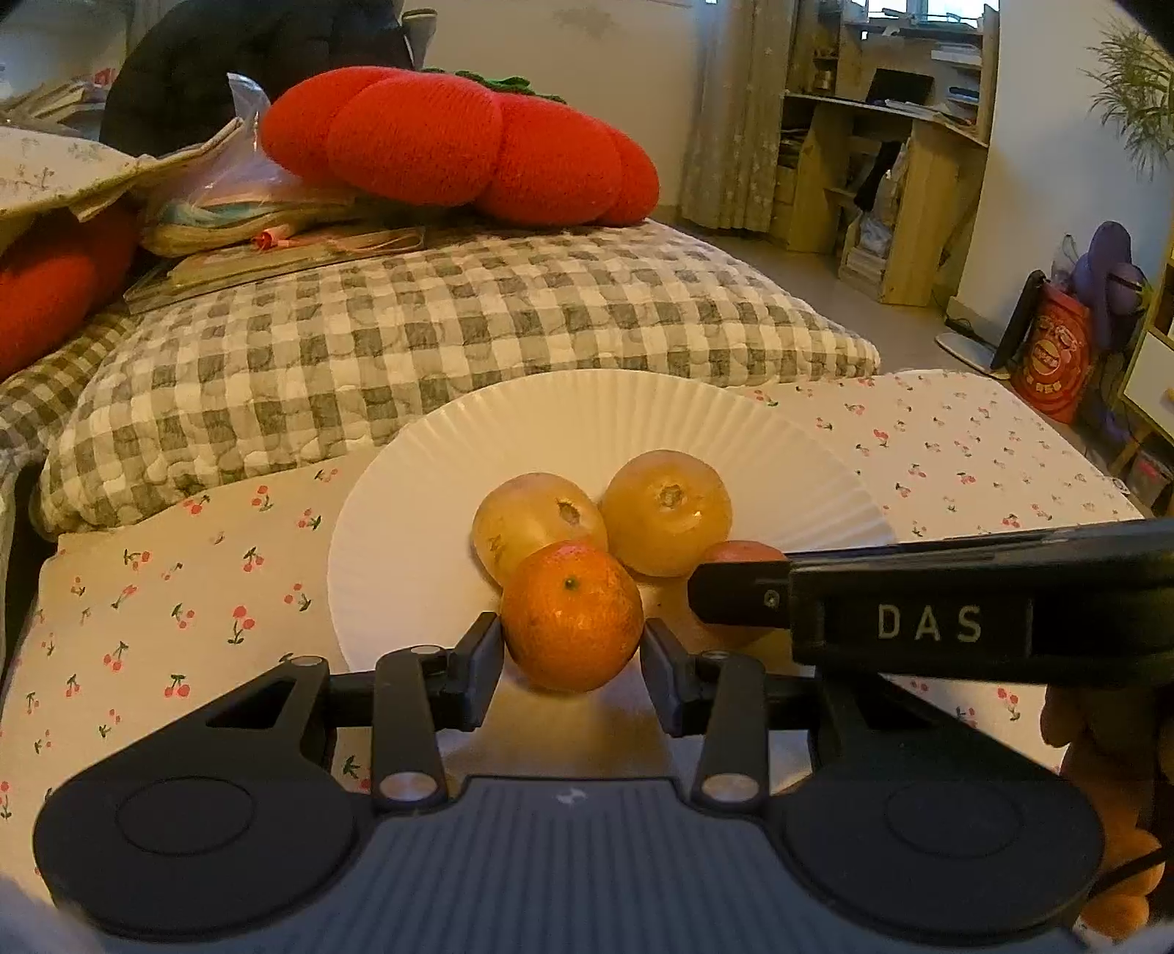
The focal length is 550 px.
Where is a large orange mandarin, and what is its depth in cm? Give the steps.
Location: (572, 614)
Endpoints: (527, 558), (615, 675)
Apparent span = √((615 - 527)² + (675 - 558)²) = 146 px
True span ≈ 3.9 cm
Distance from the camera = focal length · true span / apparent span = 550 · 3.9 / 146 = 14.7 cm
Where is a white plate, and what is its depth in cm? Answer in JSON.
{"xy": [405, 581], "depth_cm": 18.3}
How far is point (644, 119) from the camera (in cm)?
183.9
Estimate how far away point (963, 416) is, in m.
0.354
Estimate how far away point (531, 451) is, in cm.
24.5
